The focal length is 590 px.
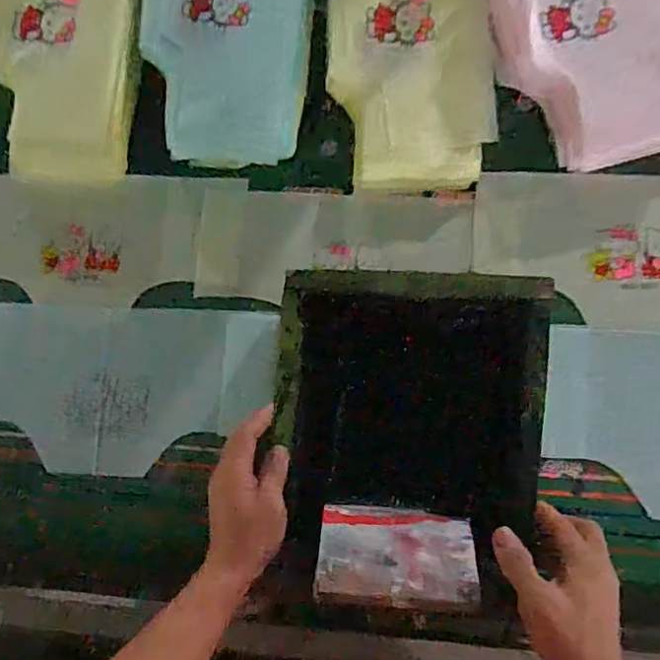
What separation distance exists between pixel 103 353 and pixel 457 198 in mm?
374

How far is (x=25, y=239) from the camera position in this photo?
0.61 metres

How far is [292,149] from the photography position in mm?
630

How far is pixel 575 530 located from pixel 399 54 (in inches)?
18.31

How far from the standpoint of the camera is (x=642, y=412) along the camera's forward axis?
0.55 meters

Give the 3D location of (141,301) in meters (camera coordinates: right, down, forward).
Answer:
(-0.190, -0.024, 0.599)

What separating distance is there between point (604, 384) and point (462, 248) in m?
0.18

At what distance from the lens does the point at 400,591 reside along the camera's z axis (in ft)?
1.41

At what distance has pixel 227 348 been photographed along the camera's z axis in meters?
0.58

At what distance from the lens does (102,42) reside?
0.65m

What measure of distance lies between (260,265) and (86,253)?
18.2cm

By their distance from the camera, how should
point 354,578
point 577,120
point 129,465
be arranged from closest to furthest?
1. point 354,578
2. point 129,465
3. point 577,120

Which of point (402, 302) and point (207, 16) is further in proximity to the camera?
point (207, 16)

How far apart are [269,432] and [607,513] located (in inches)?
11.93

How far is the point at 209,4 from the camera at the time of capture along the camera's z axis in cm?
64.4

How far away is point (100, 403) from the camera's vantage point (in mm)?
564

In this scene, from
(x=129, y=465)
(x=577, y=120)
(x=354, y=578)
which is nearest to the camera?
(x=354, y=578)

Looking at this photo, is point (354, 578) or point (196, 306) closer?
point (354, 578)

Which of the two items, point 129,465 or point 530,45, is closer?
point 129,465

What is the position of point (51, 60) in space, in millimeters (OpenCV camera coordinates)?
(-281, -260, 642)

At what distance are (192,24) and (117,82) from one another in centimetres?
9.2

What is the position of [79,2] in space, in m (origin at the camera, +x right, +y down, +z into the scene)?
(-0.256, -0.320, 0.663)

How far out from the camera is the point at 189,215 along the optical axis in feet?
2.04
